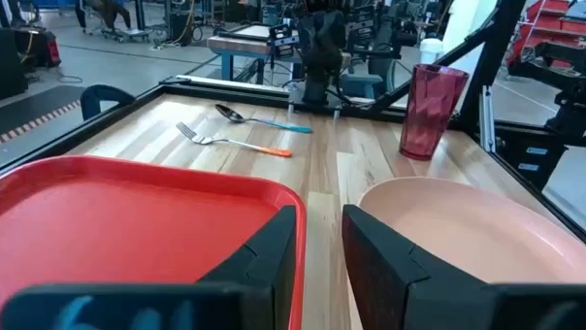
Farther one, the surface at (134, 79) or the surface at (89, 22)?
the surface at (89, 22)
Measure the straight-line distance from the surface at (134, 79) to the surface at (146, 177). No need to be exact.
379 centimeters
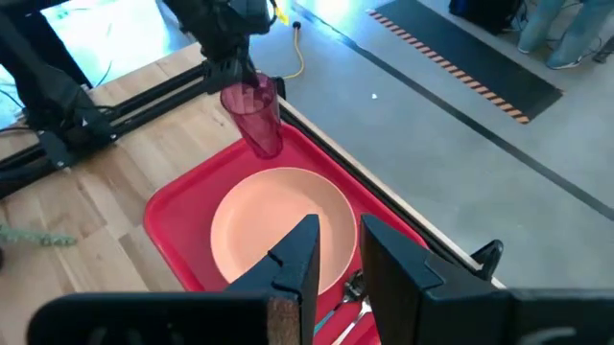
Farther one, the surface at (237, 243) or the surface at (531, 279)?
the surface at (531, 279)
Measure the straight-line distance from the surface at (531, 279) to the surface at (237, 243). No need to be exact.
146 centimeters
